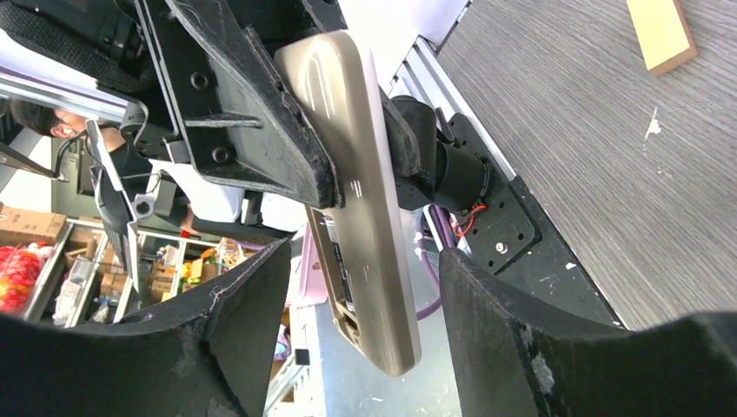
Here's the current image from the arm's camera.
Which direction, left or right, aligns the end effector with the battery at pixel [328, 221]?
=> The battery at pixel [328, 221]? left.
